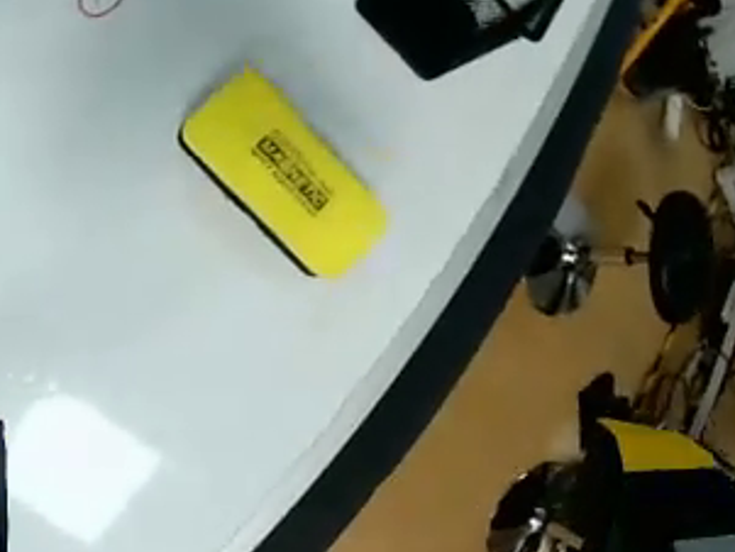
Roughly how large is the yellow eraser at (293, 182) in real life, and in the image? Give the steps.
Real span: about 10.9 cm
Endpoints: (209, 98), (363, 252)
Span in pixels = sqrt((363 - 209)^2 + (252 - 98)^2) = 218 px
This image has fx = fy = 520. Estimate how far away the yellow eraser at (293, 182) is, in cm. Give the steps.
Distance from the camera = focal length * real span / span in pixels = 520 * 10.9 / 218 = 26.0 cm
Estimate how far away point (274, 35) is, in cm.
28.2
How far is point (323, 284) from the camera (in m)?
0.28
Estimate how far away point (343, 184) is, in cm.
26.2
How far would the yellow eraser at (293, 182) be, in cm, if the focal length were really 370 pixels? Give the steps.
Distance from the camera = focal length * real span / span in pixels = 370 * 10.9 / 218 = 18.5 cm
